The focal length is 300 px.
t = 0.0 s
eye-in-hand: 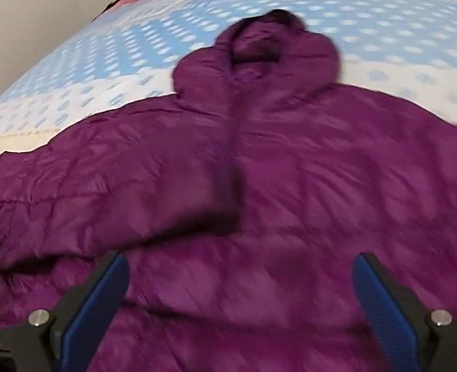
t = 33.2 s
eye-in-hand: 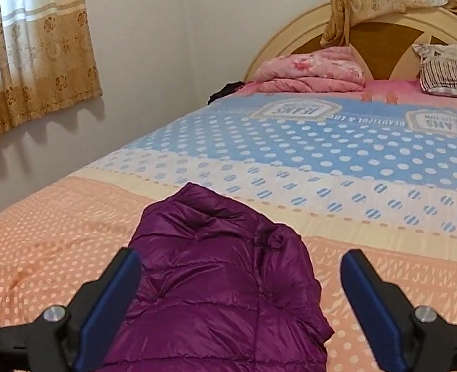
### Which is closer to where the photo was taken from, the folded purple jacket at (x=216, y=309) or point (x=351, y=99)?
The closer one is the folded purple jacket at (x=216, y=309).

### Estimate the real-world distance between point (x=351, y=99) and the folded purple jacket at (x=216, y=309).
Close to 1237 mm.

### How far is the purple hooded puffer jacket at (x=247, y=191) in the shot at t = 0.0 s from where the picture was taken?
The depth is 251 mm.

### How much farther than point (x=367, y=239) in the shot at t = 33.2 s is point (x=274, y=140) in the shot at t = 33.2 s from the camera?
I'd say 438 mm.

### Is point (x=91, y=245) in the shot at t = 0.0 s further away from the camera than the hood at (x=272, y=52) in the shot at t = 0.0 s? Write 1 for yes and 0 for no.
0

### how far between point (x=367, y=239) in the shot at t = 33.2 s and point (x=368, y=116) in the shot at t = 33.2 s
approx 708 mm

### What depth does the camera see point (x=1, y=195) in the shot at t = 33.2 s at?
Estimated at 1307 mm.

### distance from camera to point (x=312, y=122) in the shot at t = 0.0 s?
The depth is 298 mm.

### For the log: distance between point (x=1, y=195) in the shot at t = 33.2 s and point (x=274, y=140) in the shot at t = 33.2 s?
About 1445 mm.

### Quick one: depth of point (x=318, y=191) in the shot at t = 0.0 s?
Point (x=318, y=191) in the shot at t = 0.0 s sits about 233 mm away.

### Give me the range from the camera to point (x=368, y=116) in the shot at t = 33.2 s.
Close to 1004 mm.

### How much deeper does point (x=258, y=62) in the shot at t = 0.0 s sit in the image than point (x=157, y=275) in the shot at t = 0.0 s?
214 mm behind.

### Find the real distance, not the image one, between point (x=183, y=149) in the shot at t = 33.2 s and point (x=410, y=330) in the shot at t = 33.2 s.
Around 885 mm.

